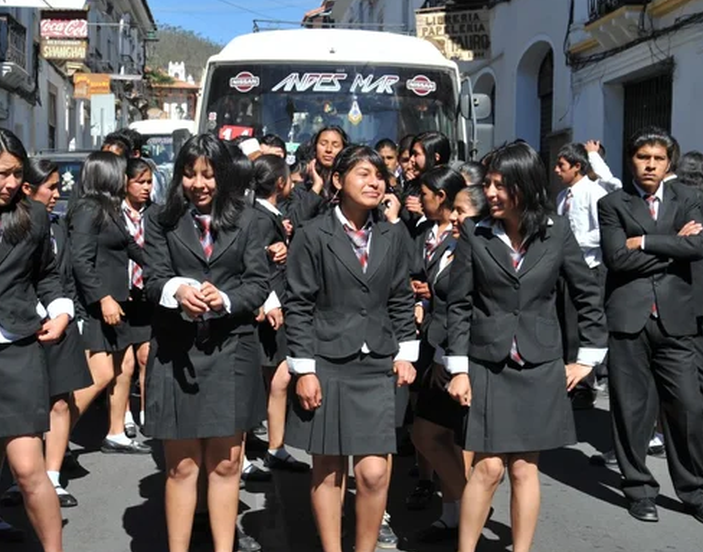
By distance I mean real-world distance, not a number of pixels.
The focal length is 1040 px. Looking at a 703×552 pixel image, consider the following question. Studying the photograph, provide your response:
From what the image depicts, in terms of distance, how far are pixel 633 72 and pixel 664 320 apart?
11.5 m

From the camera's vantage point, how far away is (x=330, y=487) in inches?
164

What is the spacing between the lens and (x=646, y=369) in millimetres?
5579

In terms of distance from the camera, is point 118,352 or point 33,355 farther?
point 118,352

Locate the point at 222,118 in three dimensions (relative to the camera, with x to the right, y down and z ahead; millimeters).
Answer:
(-1152, -1403, 9314)

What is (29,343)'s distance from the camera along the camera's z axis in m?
4.15

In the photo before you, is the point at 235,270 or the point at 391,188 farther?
the point at 391,188

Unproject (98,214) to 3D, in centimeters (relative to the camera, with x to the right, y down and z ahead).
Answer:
(-149, -36, 612)

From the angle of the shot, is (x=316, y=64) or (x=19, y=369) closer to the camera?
(x=19, y=369)

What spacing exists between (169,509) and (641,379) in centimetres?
269

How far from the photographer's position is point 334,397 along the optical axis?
13.5ft

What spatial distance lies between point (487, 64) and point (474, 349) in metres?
21.0

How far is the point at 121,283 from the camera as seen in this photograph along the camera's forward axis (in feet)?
20.3

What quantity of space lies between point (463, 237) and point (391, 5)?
3196 cm

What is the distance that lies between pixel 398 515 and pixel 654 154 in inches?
89.2

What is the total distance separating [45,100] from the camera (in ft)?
105

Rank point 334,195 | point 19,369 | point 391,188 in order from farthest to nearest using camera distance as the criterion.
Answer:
point 391,188 → point 334,195 → point 19,369

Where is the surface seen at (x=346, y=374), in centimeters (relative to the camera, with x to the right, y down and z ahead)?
(-2, 39, 415)

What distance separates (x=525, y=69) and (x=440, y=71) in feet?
41.2

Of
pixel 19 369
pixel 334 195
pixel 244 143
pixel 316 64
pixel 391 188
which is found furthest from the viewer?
pixel 316 64

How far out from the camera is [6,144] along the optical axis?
4050 mm

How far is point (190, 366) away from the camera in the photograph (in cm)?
415

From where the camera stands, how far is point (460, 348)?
165 inches
